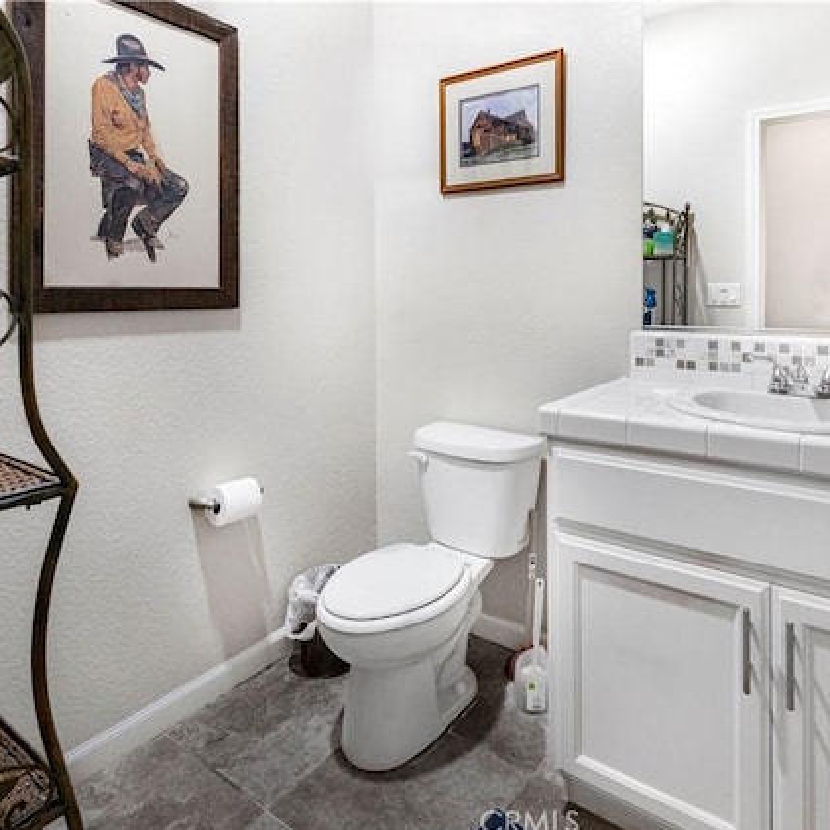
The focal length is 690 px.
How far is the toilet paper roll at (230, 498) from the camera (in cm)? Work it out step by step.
Endpoints: (198, 508), (262, 486)
Physical span: about 18.1 cm
Span in the image = sqrt((262 - 198)^2 + (508 - 486)^2) = 68 px
Distance = focal length * physical span / span in the image = 690 * 18.1 / 68 = 183.7 cm
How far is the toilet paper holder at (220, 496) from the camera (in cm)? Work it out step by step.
Endpoints: (187, 502), (263, 491)
Physical span: about 20.5 cm
Span in the image = sqrt((263 - 187)^2 + (502 - 491)^2) = 77 px
Distance = focal length * physical span / span in the image = 690 * 20.5 / 77 = 183.7 cm
